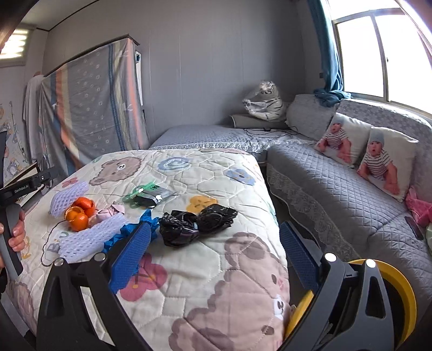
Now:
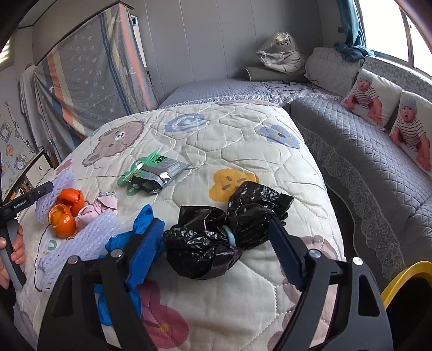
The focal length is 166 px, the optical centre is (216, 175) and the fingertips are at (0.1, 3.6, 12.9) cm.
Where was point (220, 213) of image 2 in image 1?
[193, 215]
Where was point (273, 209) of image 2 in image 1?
[223, 216]
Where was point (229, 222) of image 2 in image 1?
[196, 220]
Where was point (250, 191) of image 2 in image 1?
[210, 207]
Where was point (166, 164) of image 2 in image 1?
[159, 190]
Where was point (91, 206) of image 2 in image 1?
[106, 210]
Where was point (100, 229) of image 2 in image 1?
[114, 223]
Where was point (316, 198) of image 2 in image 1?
[257, 215]
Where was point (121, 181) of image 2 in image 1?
[125, 199]
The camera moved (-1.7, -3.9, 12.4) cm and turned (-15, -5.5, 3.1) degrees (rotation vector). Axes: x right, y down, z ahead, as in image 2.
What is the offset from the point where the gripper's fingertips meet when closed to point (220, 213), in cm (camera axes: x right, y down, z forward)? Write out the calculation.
In image 1: (193, 215)
Lens distortion: small
Without the rotation = (193, 215) rotated by (15, 5.5, -3.1) degrees = (211, 171)
Disparity in y = 171 − 213 = -42 px
Pixels from centre = 171 − 175 = -4 px
Depth = (focal length × move down − pixels from centre × move ahead) / disparity = (166 × (-3.9) − (-4) × 12.4) / (-42) = (-647.4 − (-49.6)) / (-42) = -597.8 / (-42) = 14.2 cm
Right of the camera = (x − centre x) × depth / focal length = (220 − 216) × 14.2 / 166 = 0.3 cm
Down from the camera = (y − centre y) × depth / focal length = (213 − 175) × 14.2 / 166 = 3.3 cm
From the fingertips = (right, down, depth) − fingertips = (0.3, 3.3, 14.2) − (0.1, 3.6, 12.9) = (0.2, -0.3, 1.3) cm
Between the fingers? maybe
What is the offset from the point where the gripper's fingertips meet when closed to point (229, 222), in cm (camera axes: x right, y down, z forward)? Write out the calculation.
In image 1: (196, 220)
Lens distortion: small
Without the rotation = (196, 220) rotated by (15, 5.5, -3.1) degrees = (214, 176)
Disparity in y = 176 − 222 = -46 px
Pixels from centre = 176 − 175 = 1 px
Depth = (focal length × move down − pixels from centre × move ahead) / disparity = (166 × (-3.9) − 1 × 12.4) / (-46) = (-647.4 − 12.4) / (-46) = -659.8 / (-46) = 14.3 cm
Right of the camera ≈ 1.2 cm
Down from the camera ≈ 4.2 cm
From the fingertips = (right, down, depth) − fingertips = (1.2, 4.2, 14.3) − (0.1, 3.6, 12.9) = (1.1, 0.6, 1.4) cm
Between the fingers? maybe
